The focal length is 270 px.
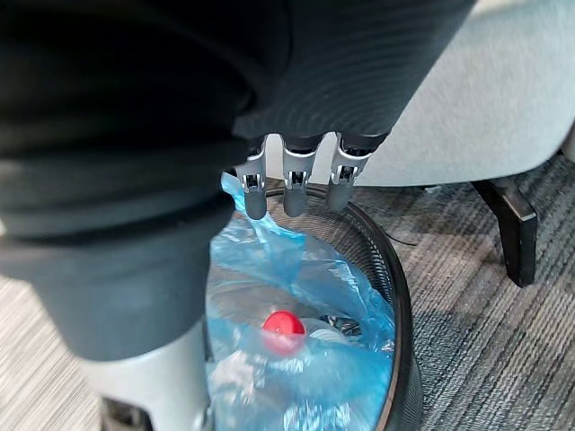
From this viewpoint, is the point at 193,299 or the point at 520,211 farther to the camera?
the point at 520,211

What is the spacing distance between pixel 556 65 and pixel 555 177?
329mm

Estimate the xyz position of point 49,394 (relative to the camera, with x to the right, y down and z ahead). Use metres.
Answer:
(-0.599, 0.437, 0.702)

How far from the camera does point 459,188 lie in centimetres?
43.1

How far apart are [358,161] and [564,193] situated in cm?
41.1

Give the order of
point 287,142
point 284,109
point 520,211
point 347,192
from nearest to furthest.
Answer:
1. point 284,109
2. point 287,142
3. point 347,192
4. point 520,211

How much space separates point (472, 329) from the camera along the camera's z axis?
331mm

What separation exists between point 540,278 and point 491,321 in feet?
0.25

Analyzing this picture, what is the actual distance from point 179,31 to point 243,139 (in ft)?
0.09

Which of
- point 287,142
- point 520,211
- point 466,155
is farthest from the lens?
point 520,211

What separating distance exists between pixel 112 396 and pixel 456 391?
37.1 cm

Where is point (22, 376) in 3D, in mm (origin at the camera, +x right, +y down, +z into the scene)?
(-786, 458, 820)

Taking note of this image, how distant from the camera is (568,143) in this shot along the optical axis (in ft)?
0.62

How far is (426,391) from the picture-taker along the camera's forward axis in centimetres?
32.2

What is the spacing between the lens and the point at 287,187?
0.542ft

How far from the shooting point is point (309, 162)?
0.14 meters

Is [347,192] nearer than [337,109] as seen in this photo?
No

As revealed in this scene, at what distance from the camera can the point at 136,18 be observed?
0.118 ft

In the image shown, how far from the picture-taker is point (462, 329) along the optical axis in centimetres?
33.5

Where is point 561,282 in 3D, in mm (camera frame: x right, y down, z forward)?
(327, 64, 311)

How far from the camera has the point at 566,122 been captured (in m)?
0.17

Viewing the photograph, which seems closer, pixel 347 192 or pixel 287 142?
pixel 287 142
